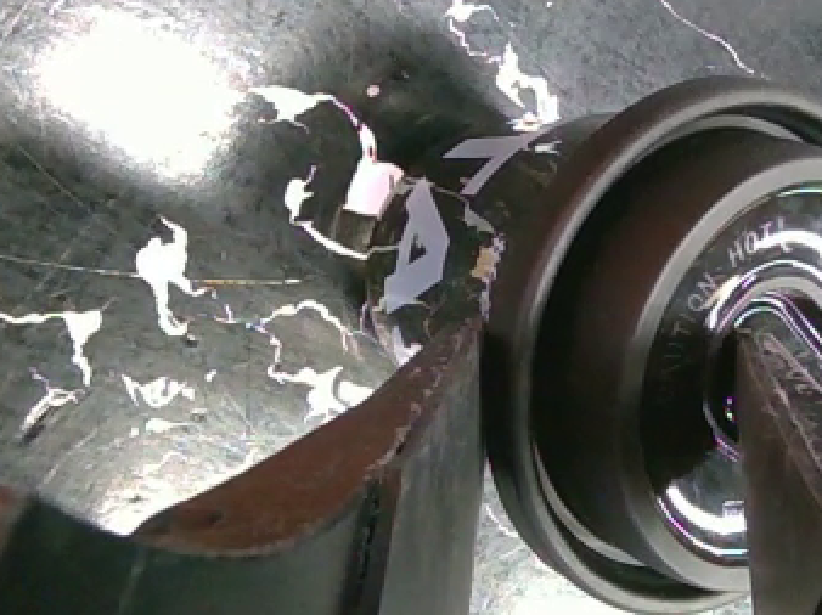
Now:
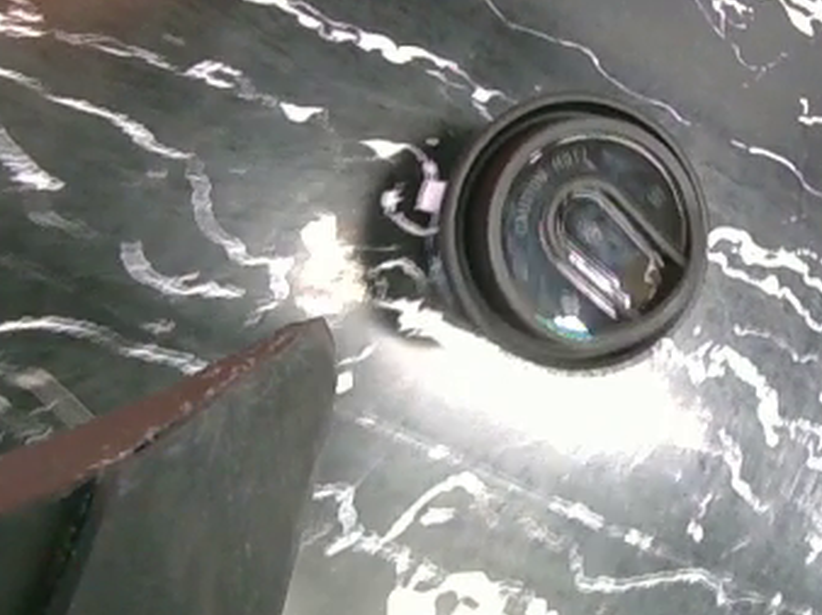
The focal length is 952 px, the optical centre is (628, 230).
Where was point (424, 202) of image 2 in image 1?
[354, 198]
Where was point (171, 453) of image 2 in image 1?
on the gripper
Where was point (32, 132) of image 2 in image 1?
out of view
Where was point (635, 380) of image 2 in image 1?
hidden
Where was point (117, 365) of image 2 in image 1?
out of view
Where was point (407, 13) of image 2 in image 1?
out of view
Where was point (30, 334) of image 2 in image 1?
out of view
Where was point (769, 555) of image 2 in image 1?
out of view
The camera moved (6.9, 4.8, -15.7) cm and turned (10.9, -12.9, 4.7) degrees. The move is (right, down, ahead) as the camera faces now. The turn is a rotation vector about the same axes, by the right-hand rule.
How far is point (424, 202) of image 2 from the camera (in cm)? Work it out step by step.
In image 1: (354, 198)
Lens distortion: small
Without the rotation = (354, 198) rotated by (-10.9, 12.9, -4.7) degrees = (579, 392)
Shift in y = 392 - 202 = 190 px
Pixels from centre = 392 - 230 = 162 px
Depth = (focal length · move down - pixels from centre · move ahead) / shift = (952 · 4.8 - 162 · (-15.7)) / 190 = (4569.6 - (-2543.4)) / 190 = 7113 / 190 = 37.4 cm
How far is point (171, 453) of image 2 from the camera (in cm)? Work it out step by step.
In image 1: it moves with the camera, so can't triangulate
Depth by eye ≈ 9.4 cm
